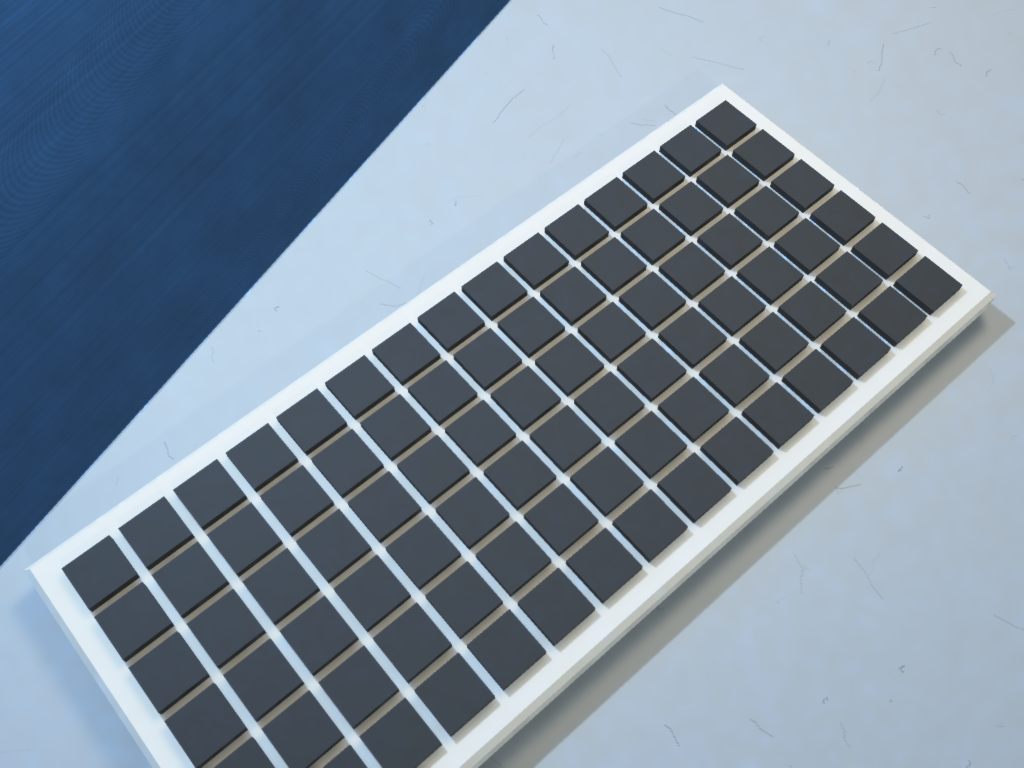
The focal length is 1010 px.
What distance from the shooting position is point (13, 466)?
2.354 ft

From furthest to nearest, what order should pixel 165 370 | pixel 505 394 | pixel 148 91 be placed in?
pixel 165 370
pixel 148 91
pixel 505 394

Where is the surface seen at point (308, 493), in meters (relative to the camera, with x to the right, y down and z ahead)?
(-0.062, 0.033, 0.308)

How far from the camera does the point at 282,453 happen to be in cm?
31.4

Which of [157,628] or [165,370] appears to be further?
[165,370]

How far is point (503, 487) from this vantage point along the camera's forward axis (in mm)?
309

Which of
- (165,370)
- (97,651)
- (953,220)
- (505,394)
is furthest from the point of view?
(165,370)

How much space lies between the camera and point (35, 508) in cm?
76.4

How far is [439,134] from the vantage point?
398 millimetres

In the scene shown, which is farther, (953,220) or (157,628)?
(953,220)

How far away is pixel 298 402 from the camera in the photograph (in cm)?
32.3

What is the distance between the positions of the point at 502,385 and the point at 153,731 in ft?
0.469

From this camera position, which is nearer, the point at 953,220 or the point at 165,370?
the point at 953,220

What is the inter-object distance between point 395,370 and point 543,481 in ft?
0.201

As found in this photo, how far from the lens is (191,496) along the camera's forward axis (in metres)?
0.307

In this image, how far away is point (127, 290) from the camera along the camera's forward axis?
2.404ft

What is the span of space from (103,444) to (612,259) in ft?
1.913

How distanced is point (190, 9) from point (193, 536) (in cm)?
46.3

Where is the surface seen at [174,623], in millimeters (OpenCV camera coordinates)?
(-98, 69, 292)

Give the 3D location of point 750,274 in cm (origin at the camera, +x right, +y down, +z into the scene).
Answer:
(8.2, -3.8, 34.6)

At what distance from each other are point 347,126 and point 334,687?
2.259ft

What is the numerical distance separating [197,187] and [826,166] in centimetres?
51.4

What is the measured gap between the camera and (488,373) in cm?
32.8
